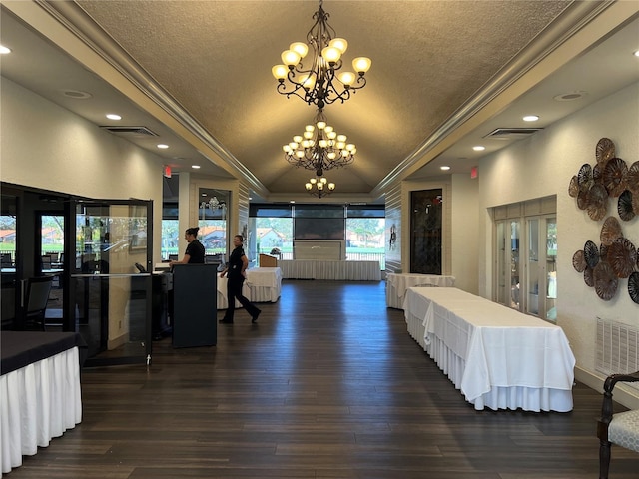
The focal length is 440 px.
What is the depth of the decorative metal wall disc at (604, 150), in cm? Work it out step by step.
Edge pixels: (603, 137), (603, 164)
Physical size ≈ 27.0 cm
Size in the image = 164 - 137 = 27 px
Distance from the camera = focal length × physical size / size in the image = 440 × 27.0 / 27 = 440.0 cm
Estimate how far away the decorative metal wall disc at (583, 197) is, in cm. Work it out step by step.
Edge pixels: (584, 185), (583, 210)
Physical size ≈ 26.3 cm
Size in the image = √((584 - 583)² + (210 - 185)²) = 25 px
Distance from the camera = focal length × physical size / size in the image = 440 × 26.3 / 25 = 462.9 cm
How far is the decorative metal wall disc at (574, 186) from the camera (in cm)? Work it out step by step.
Edge pixels: (575, 174), (575, 198)
Physical size ≈ 26.8 cm
Size in the image = 198 - 174 = 24 px
Distance from the camera = focal length × physical size / size in the image = 440 × 26.8 / 24 = 491.3 cm
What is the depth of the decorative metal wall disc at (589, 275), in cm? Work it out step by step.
Edge pixels: (588, 266), (589, 287)
Physical size ≈ 22.5 cm
Size in the image = √((589 - 588)² + (287 - 266)²) = 21 px
Distance from the camera = focal length × physical size / size in the image = 440 × 22.5 / 21 = 471.4 cm
